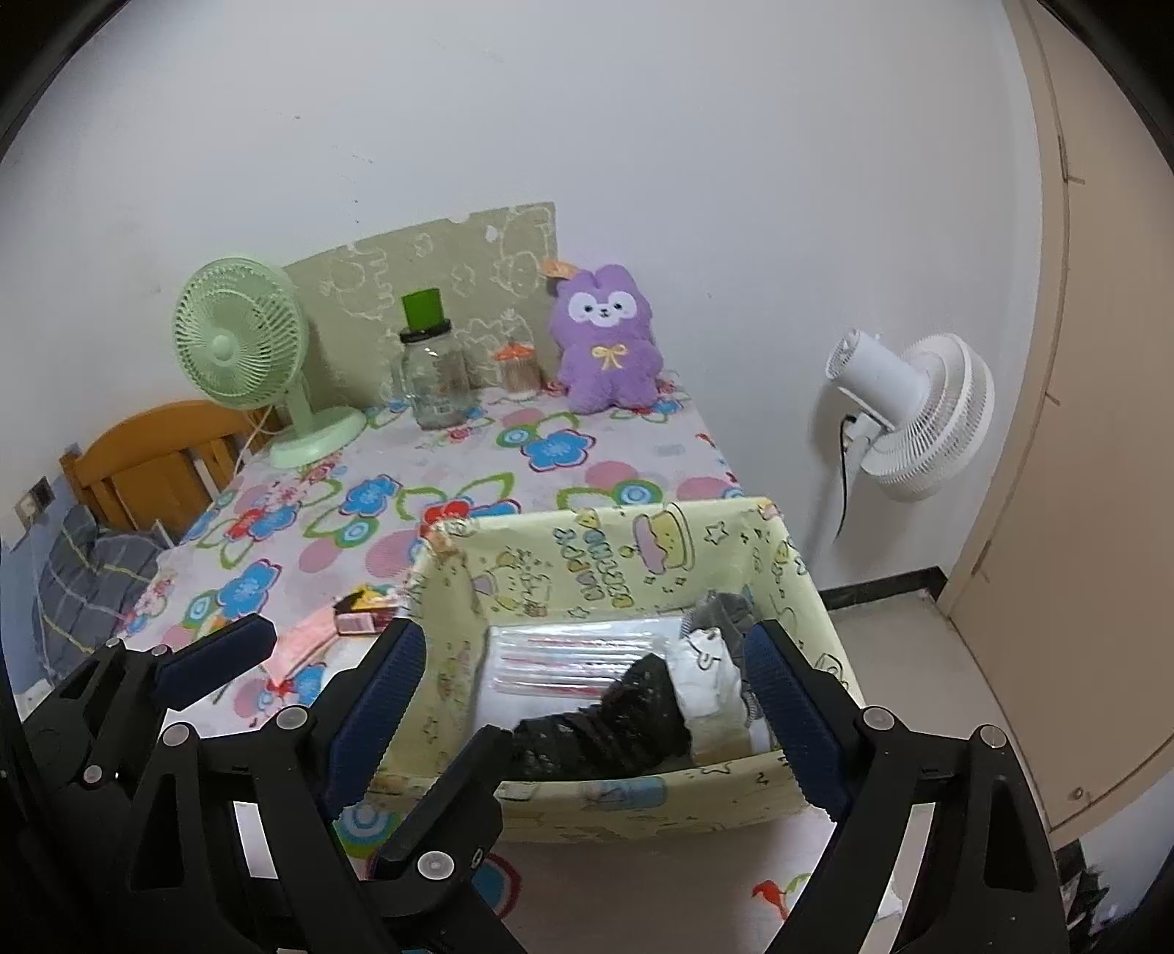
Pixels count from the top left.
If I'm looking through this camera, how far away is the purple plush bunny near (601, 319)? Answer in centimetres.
Approximately 55.1 cm
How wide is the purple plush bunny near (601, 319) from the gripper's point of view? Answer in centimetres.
Approximately 12.1 cm
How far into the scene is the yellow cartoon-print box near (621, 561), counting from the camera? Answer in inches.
Approximately 10.1 in
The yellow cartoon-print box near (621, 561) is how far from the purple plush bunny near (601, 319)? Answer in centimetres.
Approximately 39.9 cm
